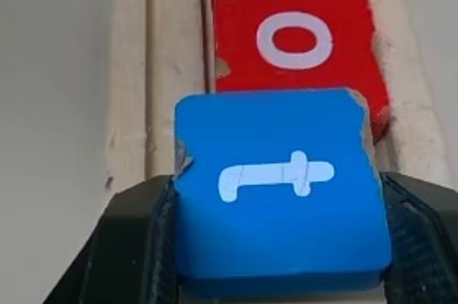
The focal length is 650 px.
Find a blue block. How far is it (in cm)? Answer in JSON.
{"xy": [282, 211], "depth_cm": 9.0}
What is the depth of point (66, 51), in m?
0.136
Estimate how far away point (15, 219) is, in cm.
11.6
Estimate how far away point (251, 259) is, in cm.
8.7
